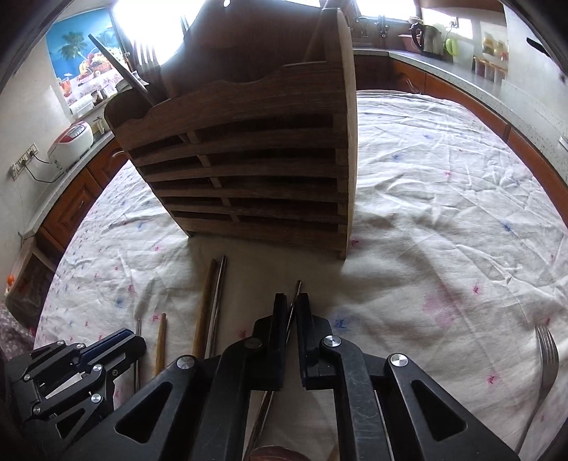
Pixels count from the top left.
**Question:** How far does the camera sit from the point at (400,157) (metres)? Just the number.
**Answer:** 0.19

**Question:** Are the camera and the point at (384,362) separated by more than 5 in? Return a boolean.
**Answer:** false

